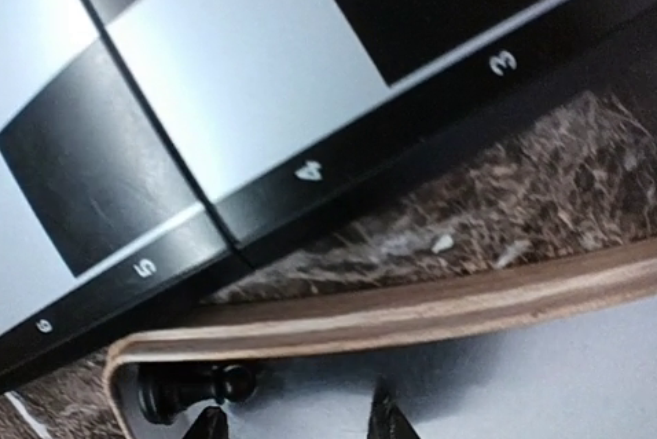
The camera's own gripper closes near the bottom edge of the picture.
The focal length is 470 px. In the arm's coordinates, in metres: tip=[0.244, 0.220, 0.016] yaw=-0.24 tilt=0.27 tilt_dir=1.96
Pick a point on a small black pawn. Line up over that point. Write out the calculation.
Small black pawn: at (171, 387)
Going straight down, the gripper lands at: (303, 414)
Offset right in the picture: about -0.026 m
Offset up in the picture: about 0.012 m
Picture right, in the arm's axes = (cos(yaw), sin(yaw)) = (cos(-0.24), sin(-0.24)) = (0.971, -0.238)
Picture up, in the arm's axes = (-sin(yaw), cos(yaw)) = (0.238, 0.971)
Move = offset right * picture right + offset up * picture up = -0.026 * (0.971, -0.238) + 0.012 * (0.238, 0.971) = (-0.022, 0.018) m
New position = tip + move = (0.244, 0.220) + (-0.022, 0.018) = (0.222, 0.238) m
Distance to move = sqrt((-0.022)^2 + 0.018^2) = 0.028 m
Lined up before the move (within 0.02 m)? 0.028 >= 0.02, so no
